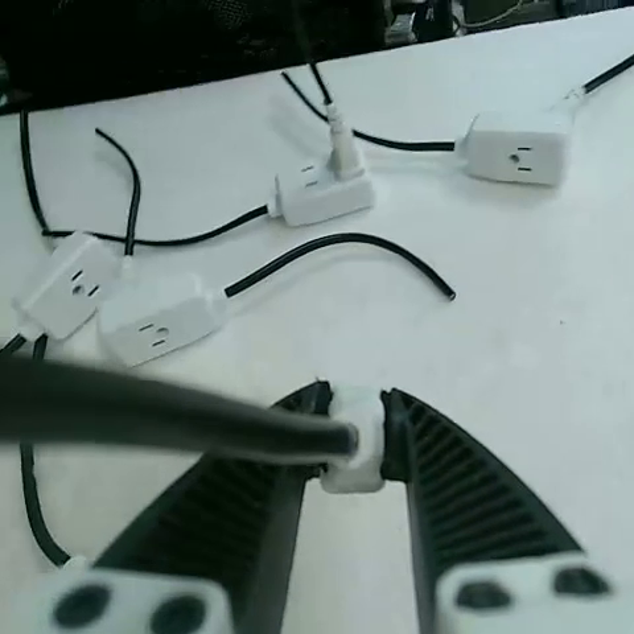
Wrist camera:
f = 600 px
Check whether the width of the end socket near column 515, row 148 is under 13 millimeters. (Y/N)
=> N
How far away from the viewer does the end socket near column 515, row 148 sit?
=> 269 millimeters
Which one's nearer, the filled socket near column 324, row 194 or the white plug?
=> the white plug
